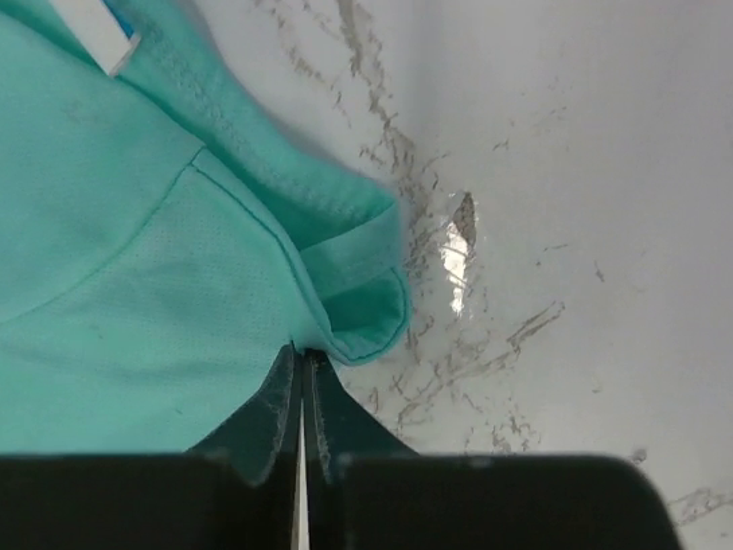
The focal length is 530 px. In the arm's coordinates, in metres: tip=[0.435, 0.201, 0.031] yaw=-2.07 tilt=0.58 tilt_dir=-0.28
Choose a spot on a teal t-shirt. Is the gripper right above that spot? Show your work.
Teal t-shirt: pixel (106, 250)
Spot straight below the gripper: (308, 341)
Gap right in the picture ~ -0.061 m
Gap up in the picture ~ 0.028 m
Picture right, in the arm's axes = (cos(yaw), sin(yaw)) = (cos(-2.07), sin(-2.07)) = (-0.479, -0.878)
Picture up, in the arm's axes = (-sin(yaw), cos(yaw)) = (0.878, -0.479)
Move = gap right * picture right + gap up * picture up = -0.061 * (-0.479, -0.878) + 0.028 * (0.878, -0.479) = (0.054, 0.040) m
Goal = tip + move = (0.435, 0.201) + (0.054, 0.040) = (0.489, 0.241) m
Distance to move = sqrt(0.054**2 + 0.040**2) = 0.067 m
Lined up (within 0.02 m)? 0.067 >= 0.02, so no
